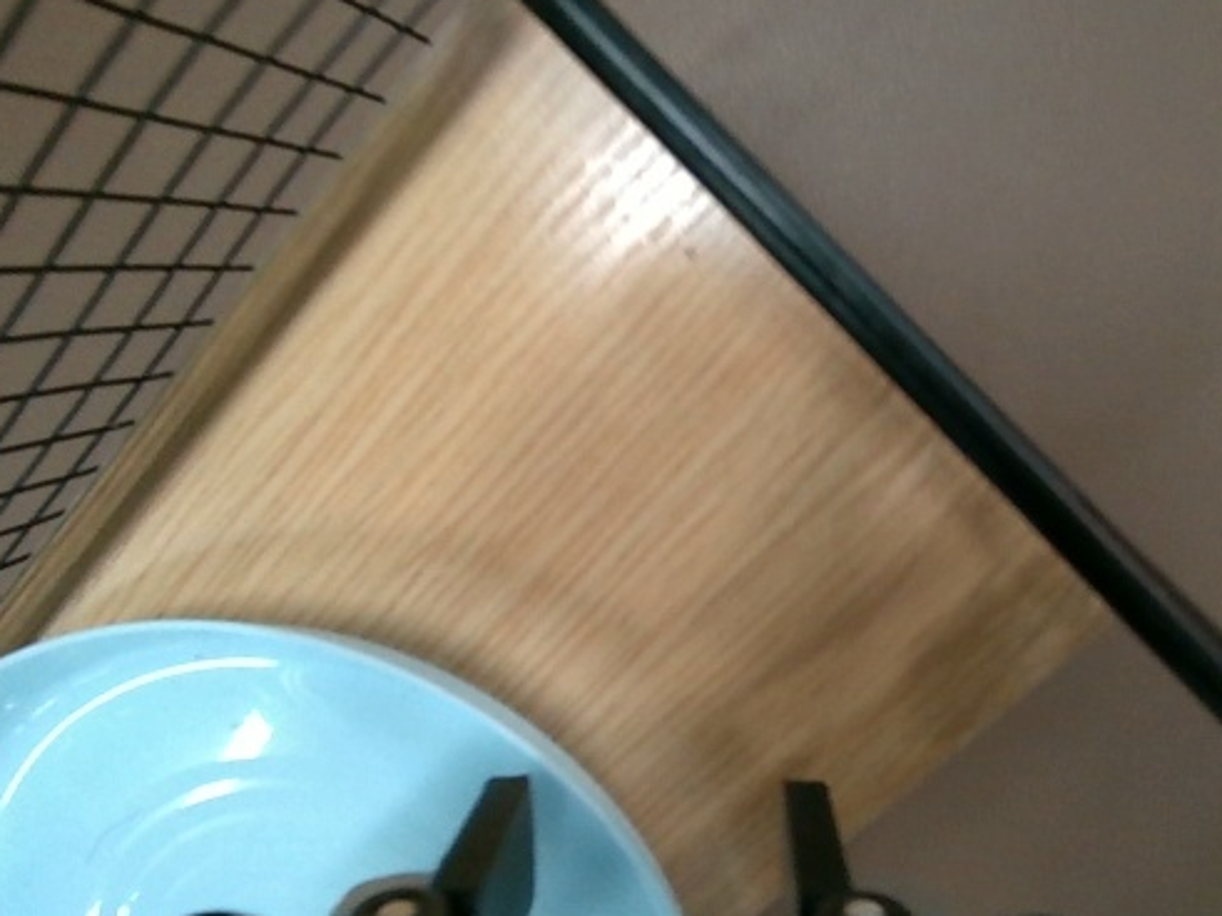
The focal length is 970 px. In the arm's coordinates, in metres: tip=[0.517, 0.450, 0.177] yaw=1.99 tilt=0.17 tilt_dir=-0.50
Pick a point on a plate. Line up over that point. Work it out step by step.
Plate: at (138, 777)
Going straight down, the gripper lands at: (684, 779)
Gap right in the picture ≈ -0.106 m
Gap up in the picture ≈ 0.000 m
Picture right, in the arm's axes = (cos(yaw), sin(yaw)) = (cos(1.99), sin(1.99)) = (-0.407, 0.913)
Picture up, in the arm's axes = (-sin(yaw), cos(yaw)) = (-0.913, -0.407)
Move = gap right × picture right + gap up × picture up = -0.106 × (-0.407, 0.913) + 0.000 × (-0.913, -0.407) = (0.043, -0.097) m
Target = tip + move = (0.517, 0.450) + (0.043, -0.097) = (0.560, 0.353) m
Distance to move = √(0.043² + (-0.097)²) = 0.106 m
Lined up to begin with (within 0.02 m)? 0.106 ≥ 0.02, so no
